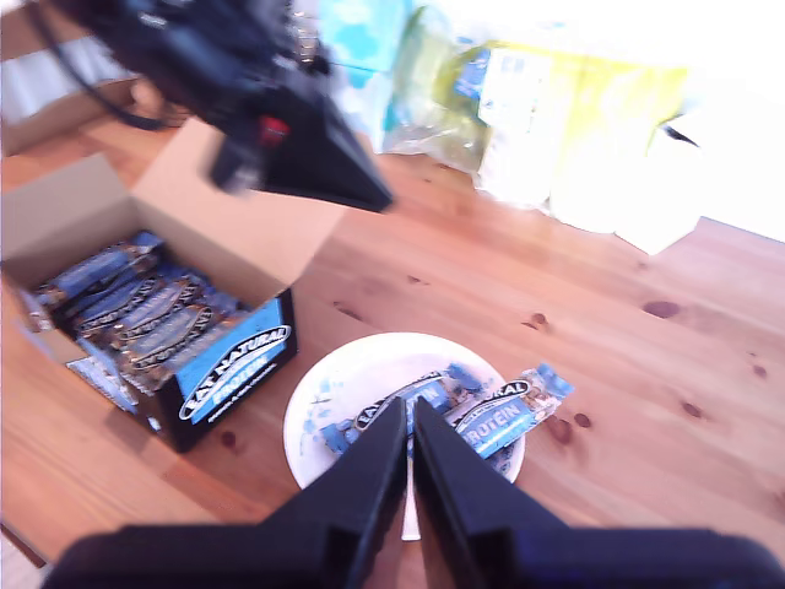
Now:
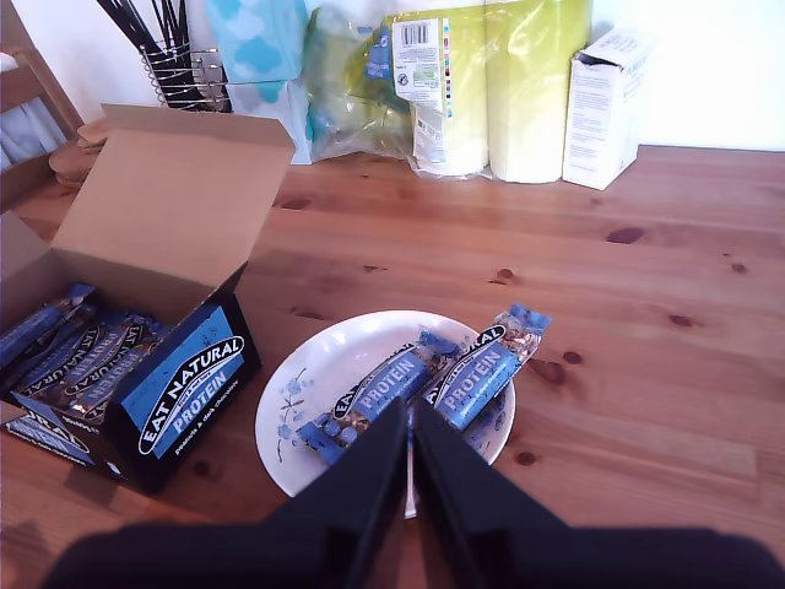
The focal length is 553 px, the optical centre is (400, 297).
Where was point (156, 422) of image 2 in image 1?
[199, 393]
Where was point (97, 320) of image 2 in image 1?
[156, 270]
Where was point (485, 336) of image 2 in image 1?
[509, 388]
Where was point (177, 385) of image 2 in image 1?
[224, 364]
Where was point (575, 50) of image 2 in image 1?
[662, 120]
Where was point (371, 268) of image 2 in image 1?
[415, 279]
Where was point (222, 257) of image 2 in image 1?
[287, 250]
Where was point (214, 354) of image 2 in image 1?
[261, 339]
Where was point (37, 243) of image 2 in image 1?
[117, 187]
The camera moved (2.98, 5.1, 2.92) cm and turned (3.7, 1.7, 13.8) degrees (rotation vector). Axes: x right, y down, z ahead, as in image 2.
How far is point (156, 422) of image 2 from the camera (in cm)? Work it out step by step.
Same point in image 1: (199, 393)
Lens distortion: small
With the camera's turn undone = (199, 393) rotated by (-3.7, -1.7, -13.8) degrees = (211, 480)
Shift in y = 480 - 422 = 58 px
Pixels from centre = 480 - 297 = 183 px
Depth = (focal length * move down - pixels from centre * move ahead) / shift = (553 * 5.1 - 183 * 2.92) / 58 = (2820.3 - 534.36) / 58 = 2285.94 / 58 = 39.4 cm
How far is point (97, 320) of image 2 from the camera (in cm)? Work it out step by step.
Same point in image 1: (156, 270)
Lens distortion: small
With the camera's turn undone = (156, 270) rotated by (-3.7, -1.7, -13.8) degrees = (141, 367)
Shift in y = 367 - 320 = 47 px
Pixels from centre = 367 - 297 = 70 px
Depth = (focal length * move down - pixels from centre * move ahead) / shift = (553 * 5.1 - 70 * 2.92) / 47 = (2820.3 - 204.4) / 47 = 2615.9 / 47 = 55.7 cm
